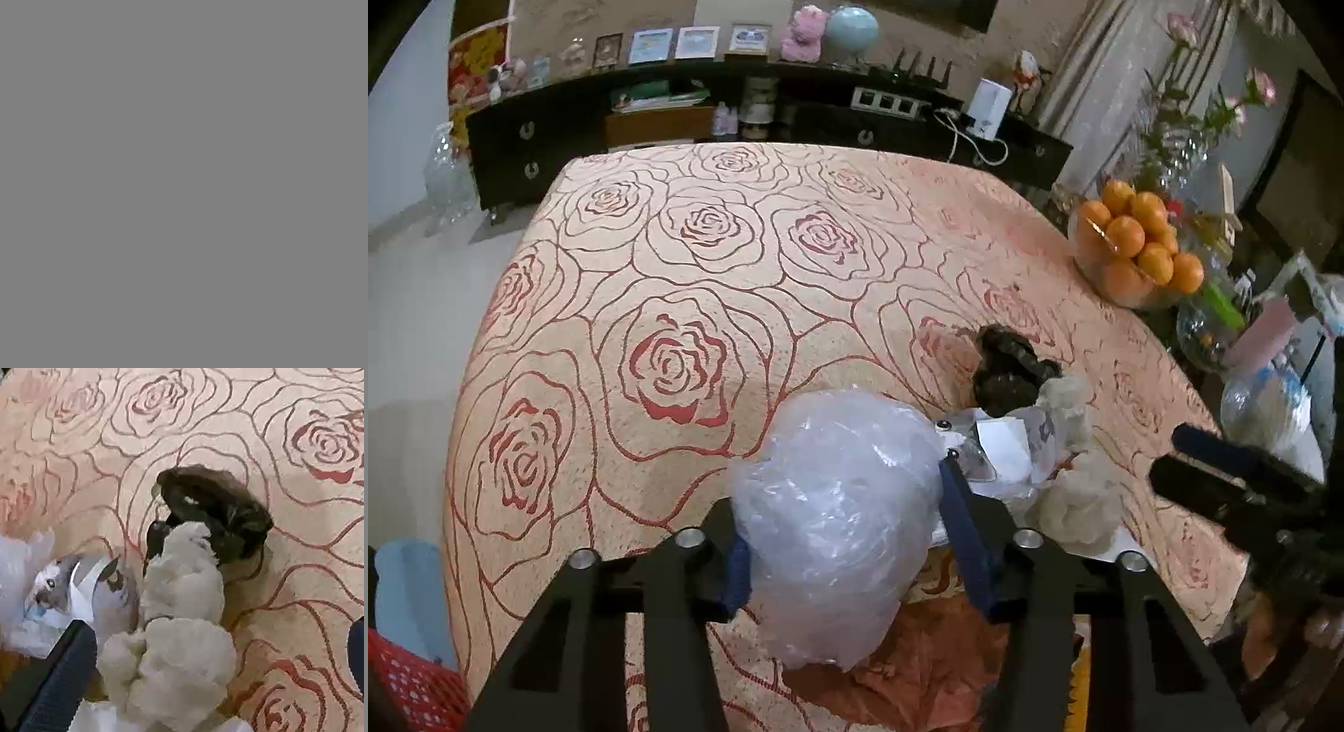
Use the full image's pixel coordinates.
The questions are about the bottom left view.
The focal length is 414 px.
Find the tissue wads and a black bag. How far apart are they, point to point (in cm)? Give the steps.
Tissue wads: at (180, 658), depth: about 14.9 cm
Black bag: at (220, 511), depth: about 19.5 cm
Gap in the image plane: about 5.8 cm
Depth gap = 19.5 - 14.9 = 4.6 cm
Total distance = sqrt(gap in the image plane^2 + depth gap^2) = sqrt(5.8^2 + 4.6^2) = 7.4 cm
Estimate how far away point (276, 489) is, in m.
0.25
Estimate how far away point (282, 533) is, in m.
0.23
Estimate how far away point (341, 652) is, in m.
0.18
